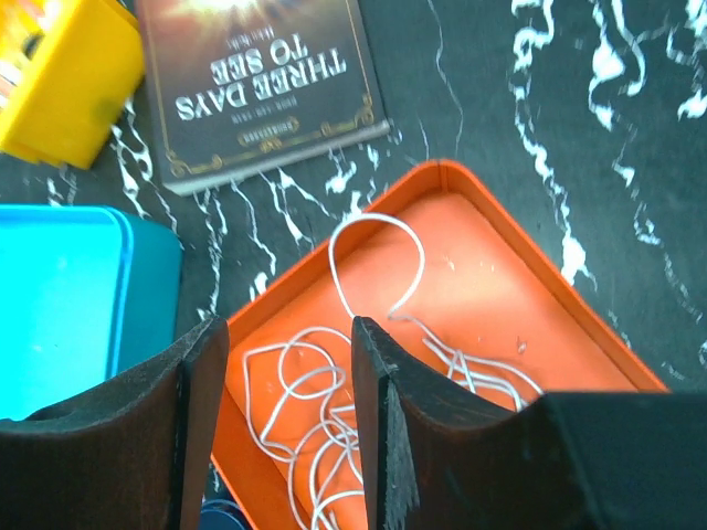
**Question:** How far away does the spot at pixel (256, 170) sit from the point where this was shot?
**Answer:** 11.8 in

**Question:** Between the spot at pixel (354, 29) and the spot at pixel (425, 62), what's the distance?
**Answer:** 1.9 in

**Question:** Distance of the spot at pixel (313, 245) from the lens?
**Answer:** 11.5 in

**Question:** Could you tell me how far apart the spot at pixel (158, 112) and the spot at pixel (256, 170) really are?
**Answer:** 3.1 in

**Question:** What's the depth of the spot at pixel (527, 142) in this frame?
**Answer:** 10.8 in

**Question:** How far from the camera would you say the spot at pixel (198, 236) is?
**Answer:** 12.2 in

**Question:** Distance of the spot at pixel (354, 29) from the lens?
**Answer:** 11.7 in

